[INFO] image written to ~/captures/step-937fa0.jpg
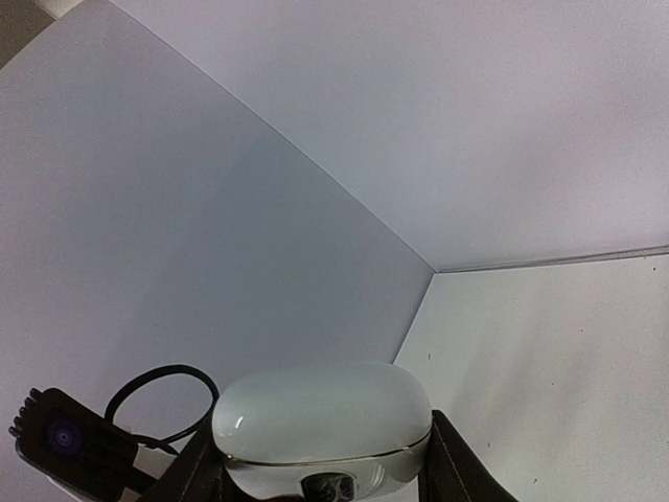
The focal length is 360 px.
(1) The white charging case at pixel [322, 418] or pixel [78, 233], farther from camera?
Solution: Looking at the white charging case at pixel [322, 418] and pixel [78, 233], the one further back is pixel [78, 233].
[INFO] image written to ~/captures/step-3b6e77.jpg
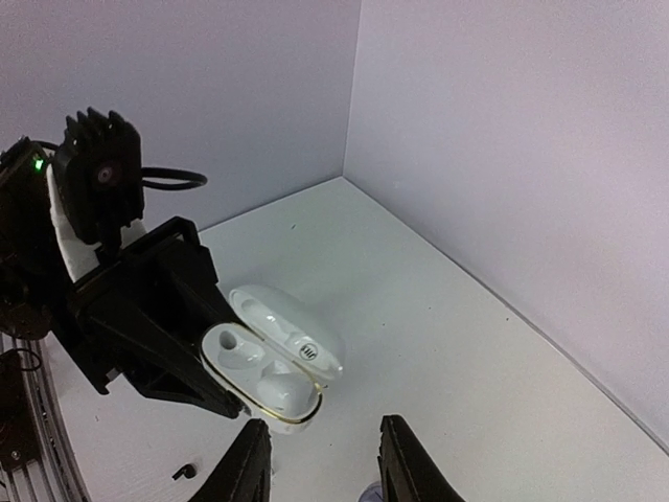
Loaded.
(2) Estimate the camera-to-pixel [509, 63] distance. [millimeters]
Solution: Along the camera's viewing axis, pixel [509, 63] is 426 millimetres out.
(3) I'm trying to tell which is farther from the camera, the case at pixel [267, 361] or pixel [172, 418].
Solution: Looking at the case at pixel [267, 361] and pixel [172, 418], the one further back is pixel [172, 418].
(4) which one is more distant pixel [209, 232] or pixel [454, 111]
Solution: Of pixel [209, 232] and pixel [454, 111], the more remote from the camera is pixel [209, 232].
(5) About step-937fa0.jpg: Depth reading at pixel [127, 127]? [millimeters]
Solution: The distance from the camera to pixel [127, 127] is 516 millimetres.
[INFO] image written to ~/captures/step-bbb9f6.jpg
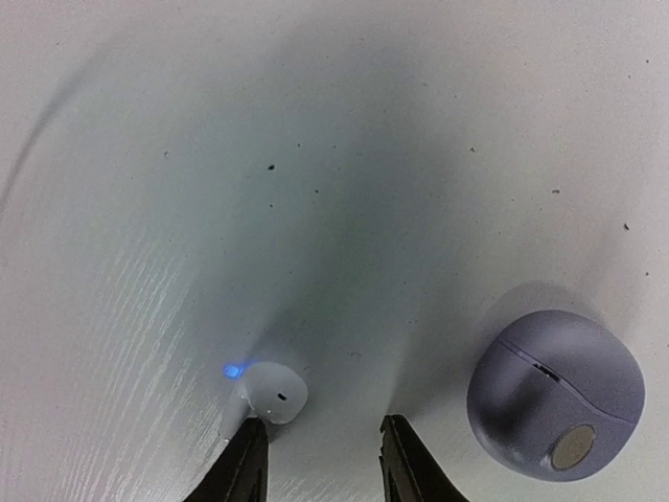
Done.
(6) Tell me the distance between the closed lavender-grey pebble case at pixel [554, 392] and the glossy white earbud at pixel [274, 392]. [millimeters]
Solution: The vector from the closed lavender-grey pebble case at pixel [554, 392] to the glossy white earbud at pixel [274, 392] has a length of 74 millimetres.
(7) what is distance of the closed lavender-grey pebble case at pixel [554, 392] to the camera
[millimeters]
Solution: From the viewpoint of this photo, the closed lavender-grey pebble case at pixel [554, 392] is 70 millimetres away.
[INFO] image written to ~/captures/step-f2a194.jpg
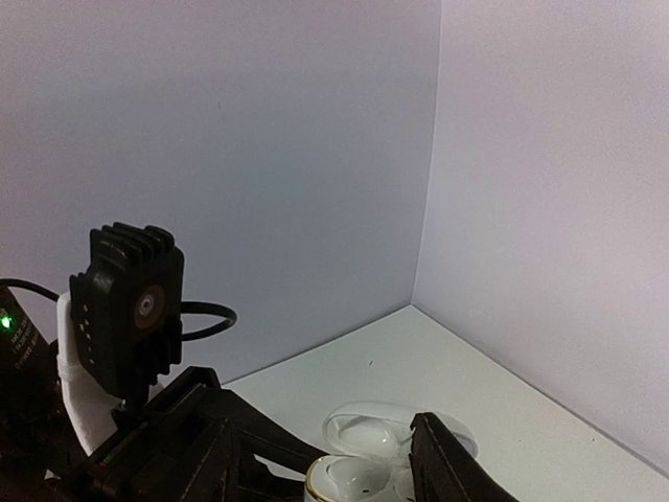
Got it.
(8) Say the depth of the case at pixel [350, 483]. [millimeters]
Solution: Looking through the camera, the case at pixel [350, 483] is about 93 millimetres away.
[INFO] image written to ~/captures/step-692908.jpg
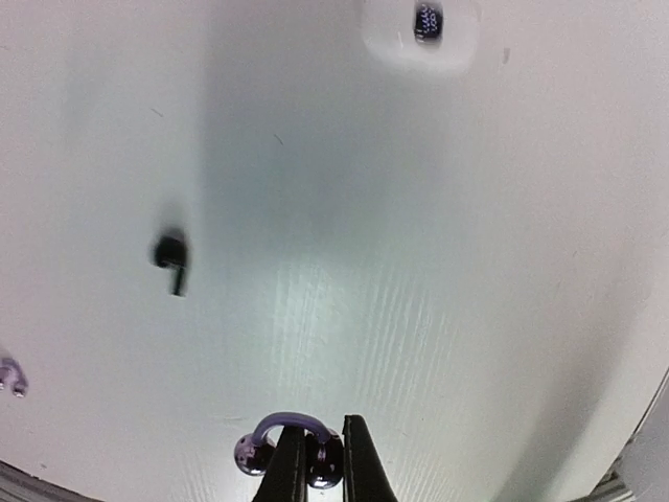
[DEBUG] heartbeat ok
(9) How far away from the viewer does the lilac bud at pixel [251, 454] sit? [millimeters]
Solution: From the viewpoint of this photo, the lilac bud at pixel [251, 454] is 88 millimetres away.
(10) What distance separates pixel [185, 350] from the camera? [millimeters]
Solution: The distance between the lens and pixel [185, 350] is 198 millimetres.
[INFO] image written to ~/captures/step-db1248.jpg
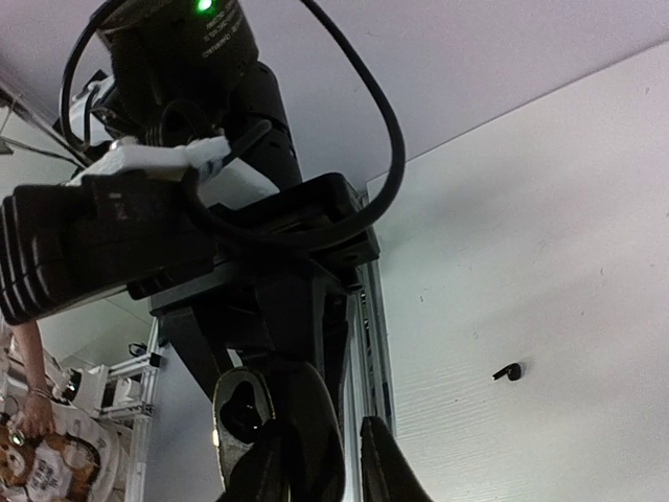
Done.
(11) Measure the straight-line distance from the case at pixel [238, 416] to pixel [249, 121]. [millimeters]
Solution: From the case at pixel [238, 416] to pixel [249, 121] it is 125 millimetres.
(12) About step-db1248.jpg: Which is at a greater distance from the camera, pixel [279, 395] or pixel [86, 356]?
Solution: Of pixel [279, 395] and pixel [86, 356], the one farther from the camera is pixel [86, 356].
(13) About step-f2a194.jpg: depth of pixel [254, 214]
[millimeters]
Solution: Pixel [254, 214] lies at roughly 494 millimetres from the camera.
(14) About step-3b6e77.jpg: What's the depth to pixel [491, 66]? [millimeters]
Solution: The depth of pixel [491, 66] is 451 millimetres.
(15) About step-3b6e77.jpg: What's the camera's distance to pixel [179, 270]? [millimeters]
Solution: Pixel [179, 270] lies at roughly 168 millimetres from the camera.
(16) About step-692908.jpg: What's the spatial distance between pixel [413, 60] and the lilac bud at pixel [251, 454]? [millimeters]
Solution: In the real scene, pixel [413, 60] and the lilac bud at pixel [251, 454] are separated by 186 millimetres, point to point.
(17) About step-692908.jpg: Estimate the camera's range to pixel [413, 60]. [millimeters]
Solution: Pixel [413, 60] has a depth from the camera of 165 millimetres.
